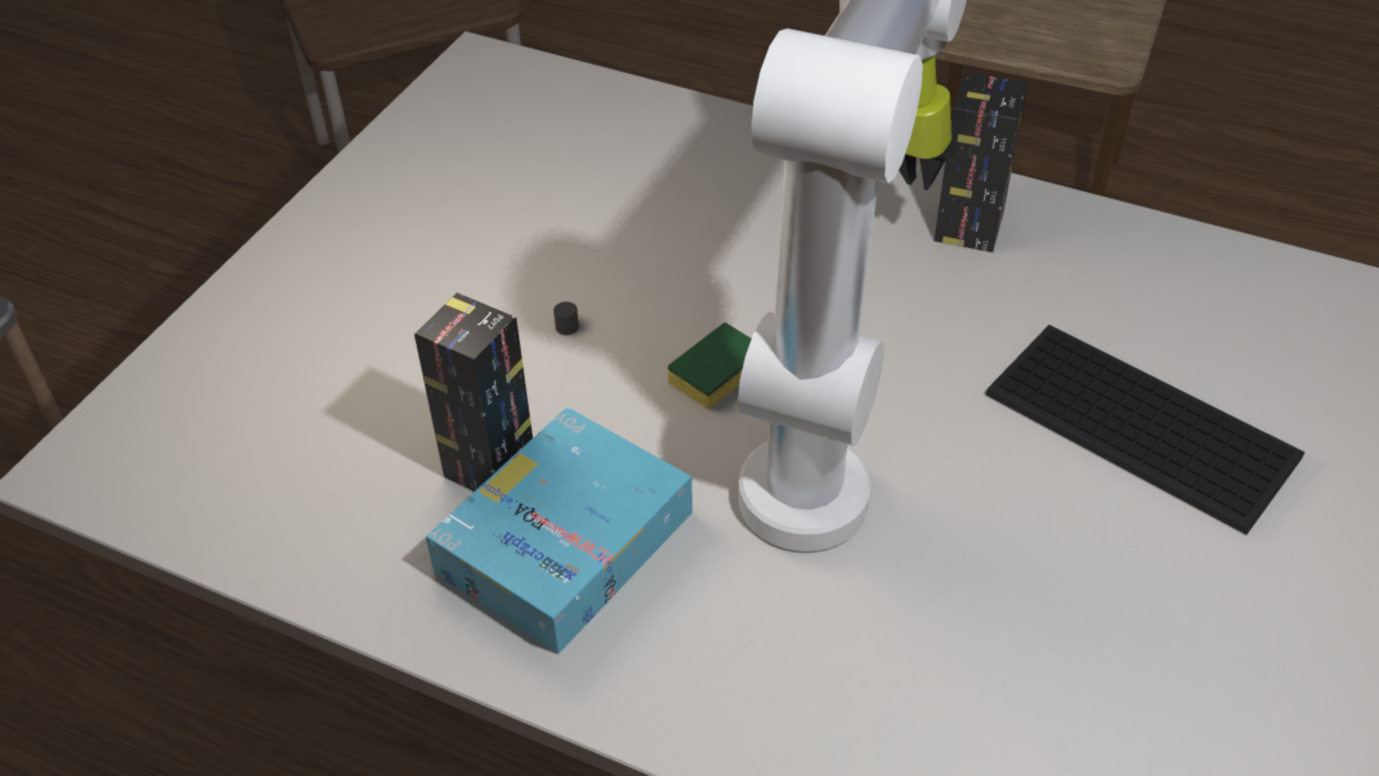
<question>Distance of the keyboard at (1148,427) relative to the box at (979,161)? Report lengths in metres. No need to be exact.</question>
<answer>0.4 m.</answer>
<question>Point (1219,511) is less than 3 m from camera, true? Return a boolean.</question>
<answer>True</answer>
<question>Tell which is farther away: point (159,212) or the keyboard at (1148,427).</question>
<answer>Point (159,212).</answer>
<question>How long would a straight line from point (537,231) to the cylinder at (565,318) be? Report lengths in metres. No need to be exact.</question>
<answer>0.2 m.</answer>
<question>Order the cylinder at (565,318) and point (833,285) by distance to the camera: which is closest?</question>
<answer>Point (833,285).</answer>
